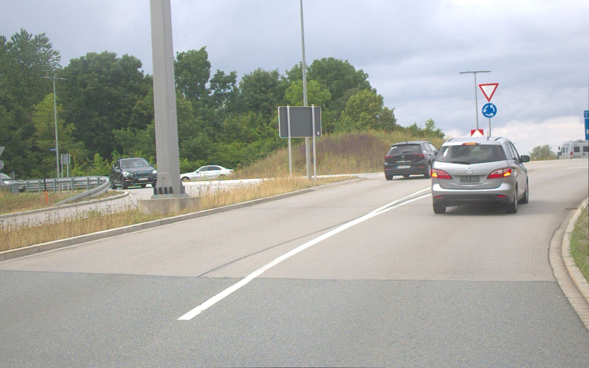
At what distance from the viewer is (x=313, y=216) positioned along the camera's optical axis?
22601 mm

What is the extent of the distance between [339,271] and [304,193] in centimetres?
1759

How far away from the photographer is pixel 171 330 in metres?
9.33

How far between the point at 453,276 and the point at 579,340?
402 centimetres

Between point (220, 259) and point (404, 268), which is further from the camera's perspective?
point (220, 259)

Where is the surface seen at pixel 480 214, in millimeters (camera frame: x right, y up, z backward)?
(4019, -725, -22423)

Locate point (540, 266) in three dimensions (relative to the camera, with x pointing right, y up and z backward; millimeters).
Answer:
(3214, -1115, -13626)

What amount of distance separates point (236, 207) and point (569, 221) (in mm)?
8162

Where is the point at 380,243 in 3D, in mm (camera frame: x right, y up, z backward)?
(1411, -1004, -16797)

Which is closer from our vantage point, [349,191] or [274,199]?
[274,199]

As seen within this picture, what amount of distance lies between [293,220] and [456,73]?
815 inches

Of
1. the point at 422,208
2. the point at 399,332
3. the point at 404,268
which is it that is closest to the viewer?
the point at 399,332

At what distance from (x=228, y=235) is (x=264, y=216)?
4117 millimetres

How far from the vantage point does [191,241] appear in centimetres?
1747

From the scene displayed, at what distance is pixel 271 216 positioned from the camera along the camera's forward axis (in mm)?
22785

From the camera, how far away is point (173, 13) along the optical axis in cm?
2447

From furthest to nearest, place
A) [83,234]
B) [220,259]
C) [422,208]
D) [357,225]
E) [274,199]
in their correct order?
[274,199], [422,208], [357,225], [83,234], [220,259]

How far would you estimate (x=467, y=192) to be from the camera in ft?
69.2

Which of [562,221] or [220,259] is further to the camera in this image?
[562,221]

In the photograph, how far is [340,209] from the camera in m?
24.8

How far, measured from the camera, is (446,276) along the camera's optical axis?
12.8m

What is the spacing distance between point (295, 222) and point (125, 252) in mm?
6160

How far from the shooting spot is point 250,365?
7.82 m
